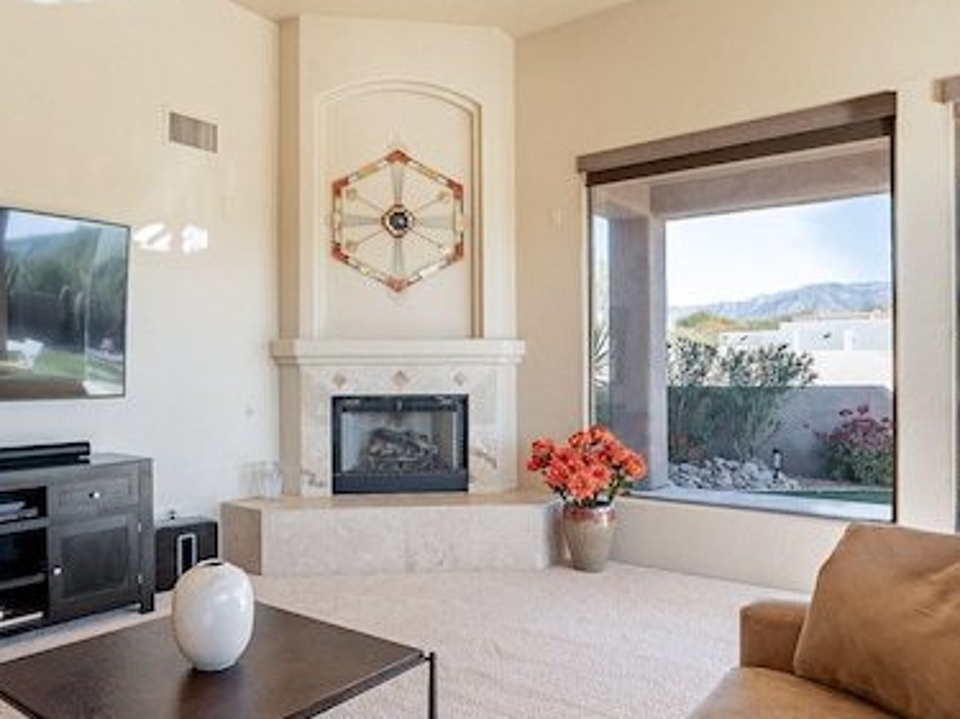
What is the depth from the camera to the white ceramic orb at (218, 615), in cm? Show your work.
Edge pixels: (215, 558), (215, 672)
Actual span across the view ≈ 28.4 cm
Span in pixels = 672 - 558 = 114 px
Focal length ≈ 760 px
Distance from the camera = focal length * actual span / span in pixels = 760 * 28.4 / 114 = 189.3 cm
